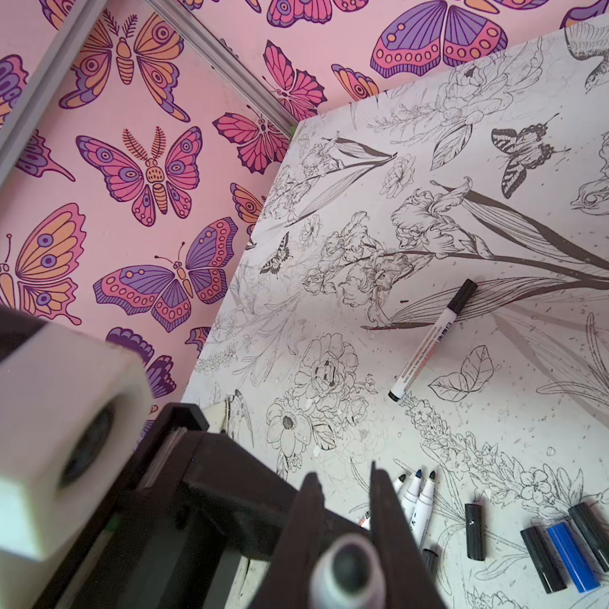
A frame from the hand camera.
Input: Do you know how far the fingertips are from the black cap at <469, 286>, in mm? A rough figure will do.
Output: 280
Input: Do we move right or left to line up with the blue cap at <584, 580>?
Output: right
Input: From the camera, how far is the blue cap at <584, 580>, in mm? A rough figure will do.
Output: 214
